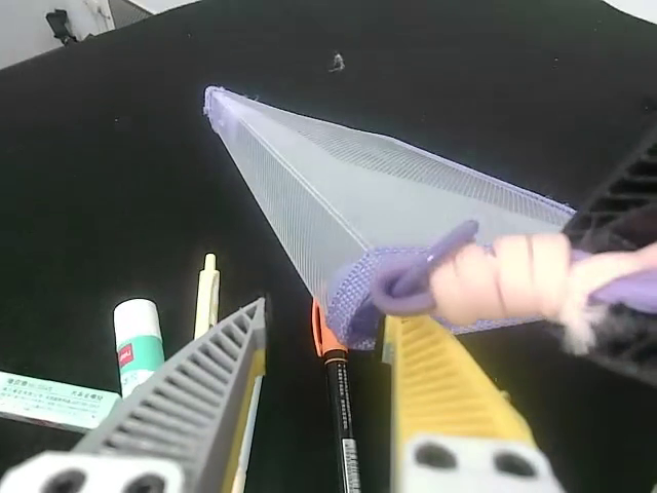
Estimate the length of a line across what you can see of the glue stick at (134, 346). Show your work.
Actual size: about 2.1 cm
Opposite edges: (116, 349), (161, 343)
Size in pixels = sqrt((161 - 116)^2 + (349 - 343)^2) = 45 px
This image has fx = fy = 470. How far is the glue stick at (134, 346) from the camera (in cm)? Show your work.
Distance = focal length * actual size / size in pixels = 470 * 2.1 / 45 = 21.9 cm
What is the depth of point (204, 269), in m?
0.281
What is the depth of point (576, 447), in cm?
21.5
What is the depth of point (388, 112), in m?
0.392
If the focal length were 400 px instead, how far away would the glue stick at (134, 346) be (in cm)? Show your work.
Distance = focal length * actual size / size in pixels = 400 * 2.1 / 45 = 18.7 cm
